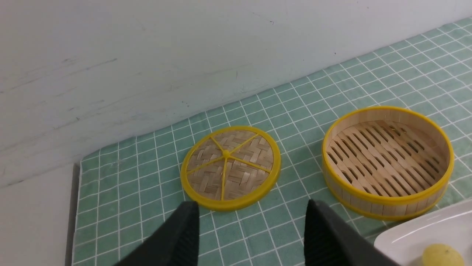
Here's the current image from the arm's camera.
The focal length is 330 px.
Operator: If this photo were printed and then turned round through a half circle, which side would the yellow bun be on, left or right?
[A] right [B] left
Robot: B
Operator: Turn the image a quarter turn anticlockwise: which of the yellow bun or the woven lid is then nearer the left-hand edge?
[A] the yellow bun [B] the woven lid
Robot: B
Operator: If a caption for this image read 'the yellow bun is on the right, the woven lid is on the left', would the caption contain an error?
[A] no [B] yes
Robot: A
